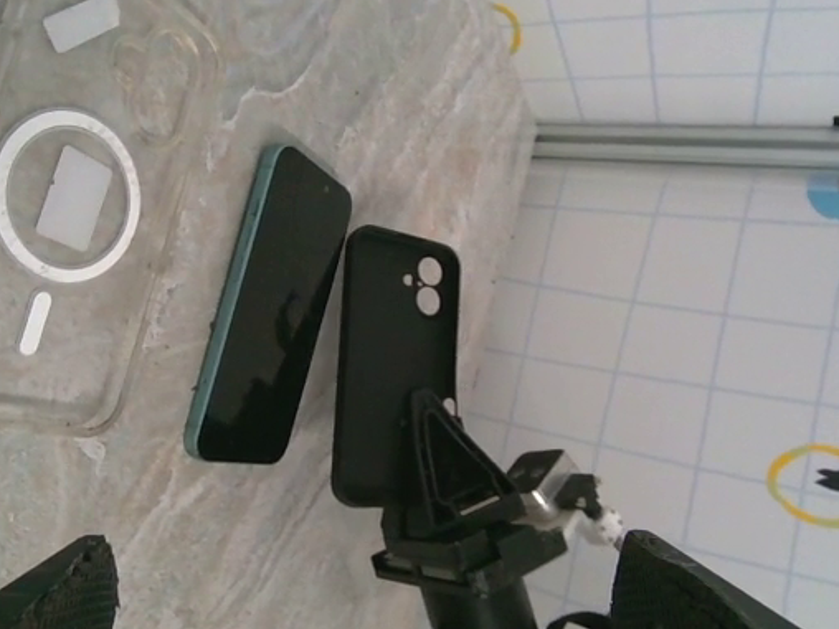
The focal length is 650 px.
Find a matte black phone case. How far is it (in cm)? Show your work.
Position in the image: (397, 350)
Endpoints: (389, 503), (405, 234)
Size in the image = √((405 − 389)² + (503 − 234)²) = 269 px
True size ≈ 14.8 cm
Distance = focal length × true size ÷ size in the image = 650 × 14.8 ÷ 269 = 35.8 cm
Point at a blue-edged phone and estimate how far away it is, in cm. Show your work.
Position in the image: (298, 215)
Endpoints: (229, 461), (312, 162)
Size in the image = √((312 − 229)² + (461 − 162)²) = 310 px
True size ≈ 14.5 cm
Distance = focal length × true size ÷ size in the image = 650 × 14.5 ÷ 310 = 30.4 cm
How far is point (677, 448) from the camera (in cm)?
58.6
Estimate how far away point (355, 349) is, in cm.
34.4
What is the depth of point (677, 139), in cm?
61.5
